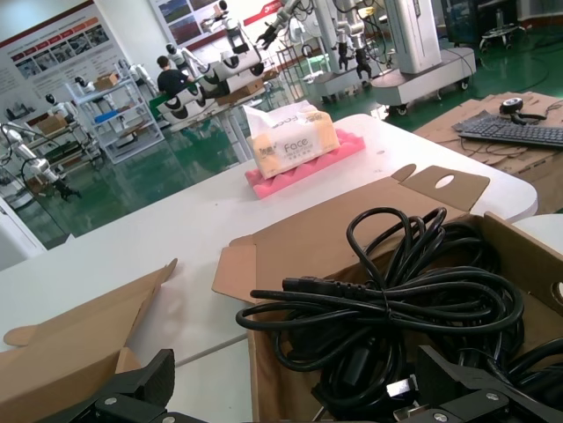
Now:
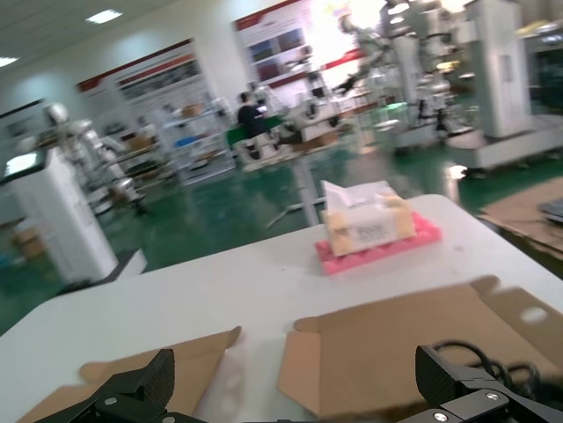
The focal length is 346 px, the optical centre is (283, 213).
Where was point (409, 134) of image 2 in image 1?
[334, 81]
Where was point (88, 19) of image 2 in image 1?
out of view
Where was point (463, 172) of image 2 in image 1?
[385, 111]
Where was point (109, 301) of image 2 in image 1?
[34, 273]
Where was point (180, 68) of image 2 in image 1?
[84, 35]
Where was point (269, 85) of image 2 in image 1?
[188, 47]
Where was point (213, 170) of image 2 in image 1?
[142, 144]
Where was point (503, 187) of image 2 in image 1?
[424, 119]
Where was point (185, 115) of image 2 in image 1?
[99, 87]
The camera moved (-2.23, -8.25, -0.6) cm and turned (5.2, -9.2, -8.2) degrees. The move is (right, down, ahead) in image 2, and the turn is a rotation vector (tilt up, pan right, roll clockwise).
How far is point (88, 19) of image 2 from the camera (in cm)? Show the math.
Same point in image 1: out of view, so can't triangulate
Depth ≈ 557.2 cm
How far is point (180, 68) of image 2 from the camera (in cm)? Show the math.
Same point in image 1: (84, 35)
Lens distortion: small
Corrected for the turn = (84, 35) rotated by (-5.2, 9.2, 8.2) degrees = (180, 64)
Parallax in y = 64 - 68 = -4 px, too small to triangulate
Depth ≈ 601.7 cm
